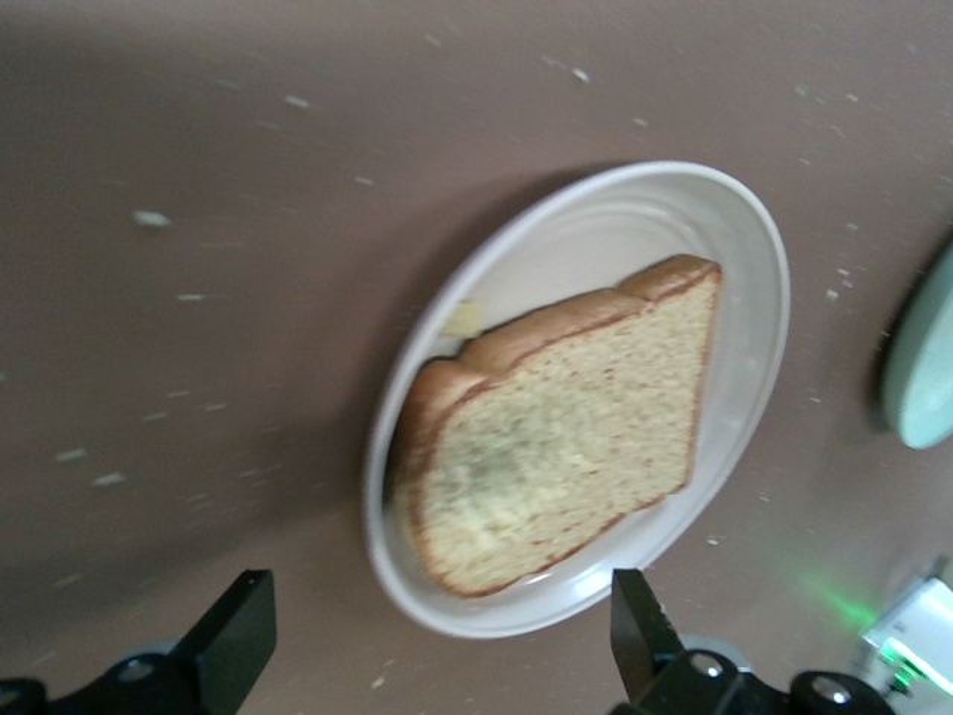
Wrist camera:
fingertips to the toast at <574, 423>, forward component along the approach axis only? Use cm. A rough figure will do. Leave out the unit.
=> 6
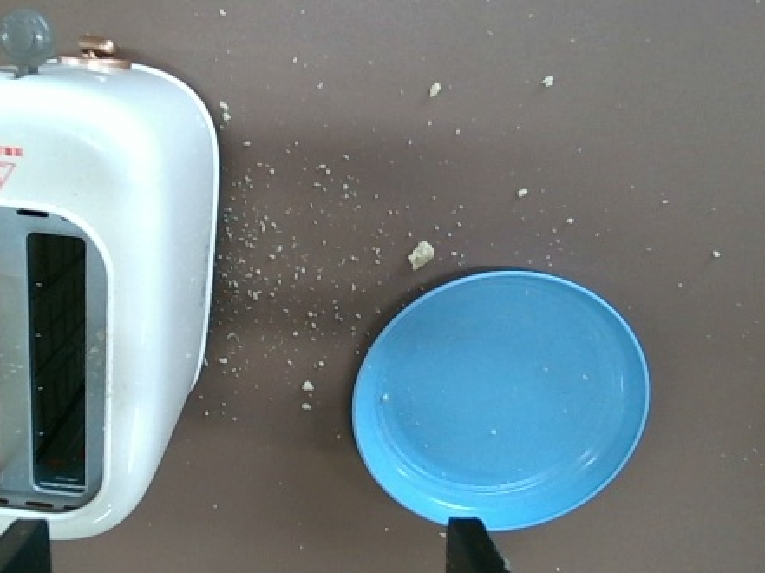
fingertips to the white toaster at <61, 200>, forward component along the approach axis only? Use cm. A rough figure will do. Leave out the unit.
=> 12
